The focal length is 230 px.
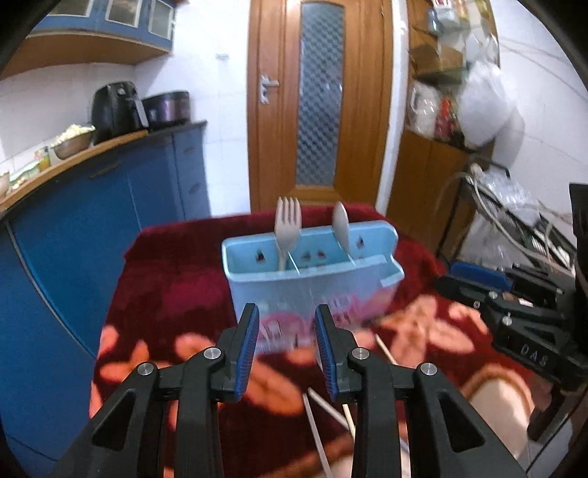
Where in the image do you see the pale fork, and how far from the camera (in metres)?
(287, 230), 0.223 metres

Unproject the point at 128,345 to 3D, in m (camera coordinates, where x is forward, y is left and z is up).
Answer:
(0.221, 0.208, -0.121)

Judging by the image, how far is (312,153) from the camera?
1.31 meters

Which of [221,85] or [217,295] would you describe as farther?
[221,85]

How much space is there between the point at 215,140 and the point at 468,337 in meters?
1.49

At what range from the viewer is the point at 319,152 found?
1.31 metres

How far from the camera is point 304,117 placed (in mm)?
1184

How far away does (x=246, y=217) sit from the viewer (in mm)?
488

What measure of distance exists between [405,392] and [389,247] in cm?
22.1

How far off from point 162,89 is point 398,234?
1.55 meters

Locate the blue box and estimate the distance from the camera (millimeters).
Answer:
[312, 283], 190 millimeters

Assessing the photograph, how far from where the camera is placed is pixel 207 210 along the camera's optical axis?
1.47 metres

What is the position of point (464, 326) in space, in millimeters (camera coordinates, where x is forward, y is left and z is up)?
(244, -254, -109)

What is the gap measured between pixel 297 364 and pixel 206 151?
1.42 meters

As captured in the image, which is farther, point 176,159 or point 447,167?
point 176,159

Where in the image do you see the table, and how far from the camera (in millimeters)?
(173,279), 318 millimeters

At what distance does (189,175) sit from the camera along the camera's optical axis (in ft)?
3.66

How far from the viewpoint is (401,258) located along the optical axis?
1.209 ft

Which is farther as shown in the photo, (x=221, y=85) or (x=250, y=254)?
(x=221, y=85)

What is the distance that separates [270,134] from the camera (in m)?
1.24
